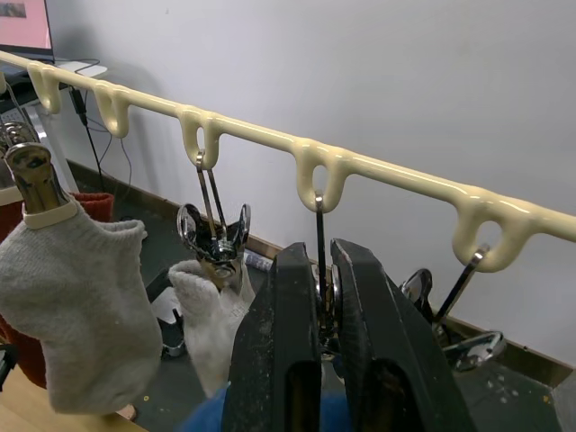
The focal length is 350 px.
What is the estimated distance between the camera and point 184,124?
0.528 feet

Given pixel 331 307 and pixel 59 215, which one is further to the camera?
pixel 59 215

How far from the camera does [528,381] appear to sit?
88.5cm

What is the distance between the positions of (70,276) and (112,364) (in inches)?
3.39

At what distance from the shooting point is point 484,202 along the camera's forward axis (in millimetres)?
112

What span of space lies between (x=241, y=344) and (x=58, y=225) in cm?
16.7

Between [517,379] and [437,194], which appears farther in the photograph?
[517,379]

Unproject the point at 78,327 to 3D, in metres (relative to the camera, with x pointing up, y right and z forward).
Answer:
(-0.069, -0.130, 0.213)

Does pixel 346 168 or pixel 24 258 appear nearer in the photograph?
pixel 346 168

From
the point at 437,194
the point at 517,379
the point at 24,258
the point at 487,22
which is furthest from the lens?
the point at 517,379

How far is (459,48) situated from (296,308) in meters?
0.666

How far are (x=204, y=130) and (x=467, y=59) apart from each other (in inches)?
23.51

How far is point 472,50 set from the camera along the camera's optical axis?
0.582 m

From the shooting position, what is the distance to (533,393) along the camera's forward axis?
861mm

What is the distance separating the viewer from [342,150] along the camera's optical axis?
0.127 metres

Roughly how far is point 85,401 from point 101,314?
0.242ft

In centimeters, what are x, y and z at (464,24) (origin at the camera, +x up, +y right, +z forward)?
(31.1, 28.8, 56.7)

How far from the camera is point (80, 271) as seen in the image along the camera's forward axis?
0.203 meters

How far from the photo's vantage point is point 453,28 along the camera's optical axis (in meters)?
0.578

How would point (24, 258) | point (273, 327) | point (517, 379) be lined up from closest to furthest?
point (273, 327) < point (24, 258) < point (517, 379)

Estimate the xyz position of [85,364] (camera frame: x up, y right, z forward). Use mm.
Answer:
(-98, -134, 227)

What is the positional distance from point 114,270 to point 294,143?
156 mm

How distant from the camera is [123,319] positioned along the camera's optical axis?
23.5 centimetres
